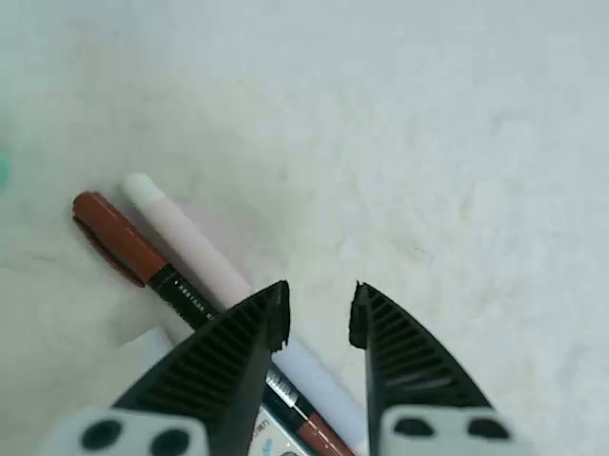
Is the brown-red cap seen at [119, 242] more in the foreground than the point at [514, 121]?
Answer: Yes.
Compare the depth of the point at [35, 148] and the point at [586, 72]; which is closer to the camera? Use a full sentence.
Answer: Depth-wise, of the point at [35, 148] and the point at [586, 72], the nearer is the point at [35, 148].
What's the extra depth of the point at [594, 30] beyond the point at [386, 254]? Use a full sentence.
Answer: Subtracting the depth of the point at [386, 254] from that of the point at [594, 30] gives 0.031 m.
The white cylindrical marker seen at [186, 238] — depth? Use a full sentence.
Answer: Along the camera's viewing axis, the white cylindrical marker seen at [186, 238] is 0.168 m out.
